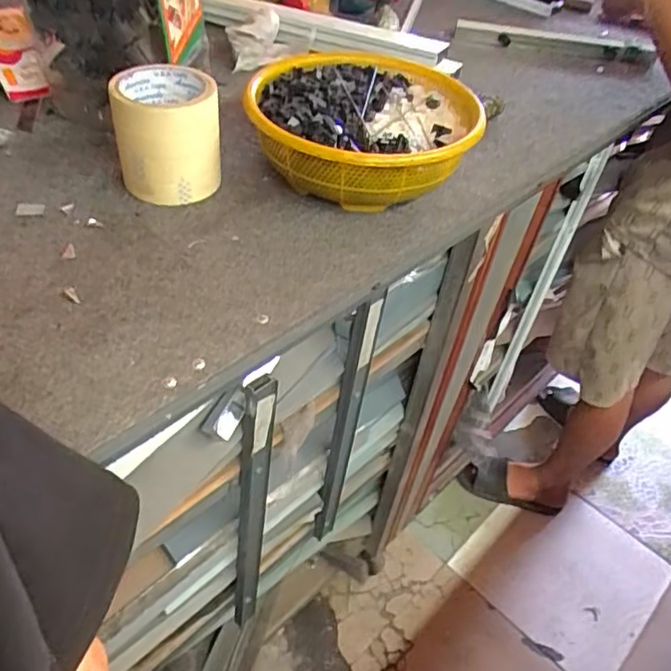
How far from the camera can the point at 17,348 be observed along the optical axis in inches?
16.77

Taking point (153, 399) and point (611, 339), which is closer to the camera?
point (153, 399)

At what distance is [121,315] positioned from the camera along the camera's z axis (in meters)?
0.458

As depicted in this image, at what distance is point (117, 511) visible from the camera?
0.356m

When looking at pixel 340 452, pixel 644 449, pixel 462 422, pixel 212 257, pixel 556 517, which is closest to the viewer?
pixel 212 257

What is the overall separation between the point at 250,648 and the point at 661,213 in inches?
39.54

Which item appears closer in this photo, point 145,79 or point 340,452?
point 145,79

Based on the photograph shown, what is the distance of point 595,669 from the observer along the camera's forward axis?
125.0 cm

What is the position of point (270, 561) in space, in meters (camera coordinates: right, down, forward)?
(-0.096, 0.333, 0.891)

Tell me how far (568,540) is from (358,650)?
1.848 feet

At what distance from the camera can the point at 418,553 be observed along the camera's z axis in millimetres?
1406

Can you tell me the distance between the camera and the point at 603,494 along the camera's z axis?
5.089 ft

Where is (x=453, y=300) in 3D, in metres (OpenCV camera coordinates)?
(0.153, -0.045, 0.784)

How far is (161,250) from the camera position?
520mm

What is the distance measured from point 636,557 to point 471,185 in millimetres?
1189

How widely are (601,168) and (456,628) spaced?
0.973 meters

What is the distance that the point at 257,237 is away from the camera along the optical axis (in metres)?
0.538

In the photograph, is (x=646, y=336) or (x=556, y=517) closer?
(x=646, y=336)

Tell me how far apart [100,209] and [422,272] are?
1.183 feet

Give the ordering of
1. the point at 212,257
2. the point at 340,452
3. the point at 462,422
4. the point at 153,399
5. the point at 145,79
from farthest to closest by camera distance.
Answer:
the point at 462,422 > the point at 340,452 > the point at 145,79 > the point at 212,257 > the point at 153,399

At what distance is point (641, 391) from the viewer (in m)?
1.307

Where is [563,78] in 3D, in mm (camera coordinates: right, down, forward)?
(319, -359, 847)

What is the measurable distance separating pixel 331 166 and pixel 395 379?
0.446 metres
